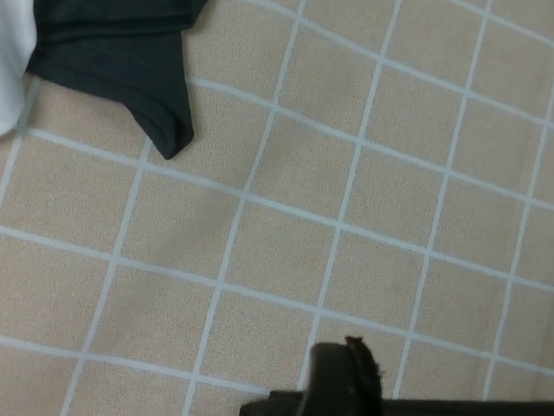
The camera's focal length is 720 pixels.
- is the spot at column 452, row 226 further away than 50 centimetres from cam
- nope
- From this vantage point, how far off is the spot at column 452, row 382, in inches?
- about 13 inches
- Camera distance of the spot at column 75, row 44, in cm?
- about 27 centimetres
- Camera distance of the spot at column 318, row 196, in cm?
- about 32 centimetres
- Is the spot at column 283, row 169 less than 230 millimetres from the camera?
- nope
